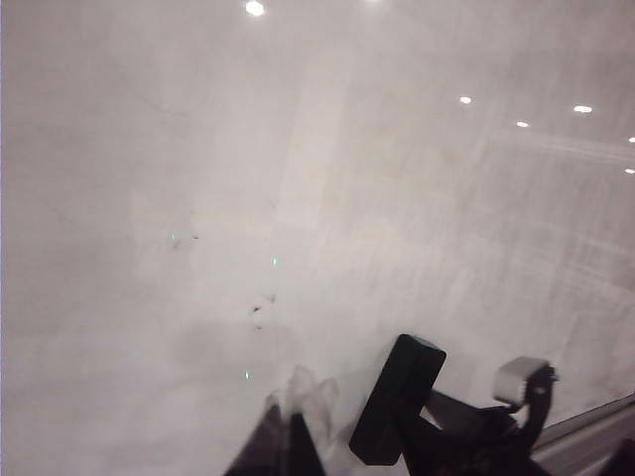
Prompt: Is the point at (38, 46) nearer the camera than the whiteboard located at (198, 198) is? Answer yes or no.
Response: yes

